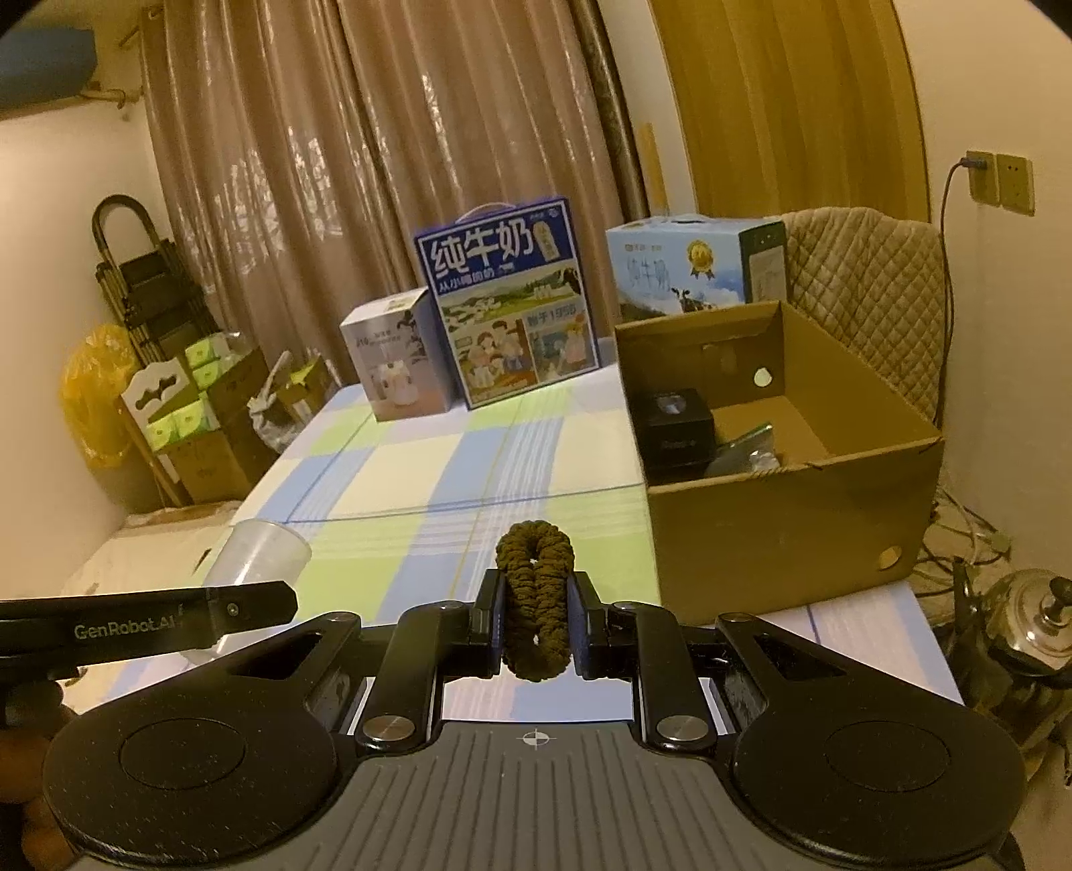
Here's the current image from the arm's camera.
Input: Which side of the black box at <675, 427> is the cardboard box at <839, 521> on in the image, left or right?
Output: Right
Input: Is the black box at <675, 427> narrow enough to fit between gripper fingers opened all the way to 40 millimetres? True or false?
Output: False
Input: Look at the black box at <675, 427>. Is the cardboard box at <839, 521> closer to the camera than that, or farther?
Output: Closer
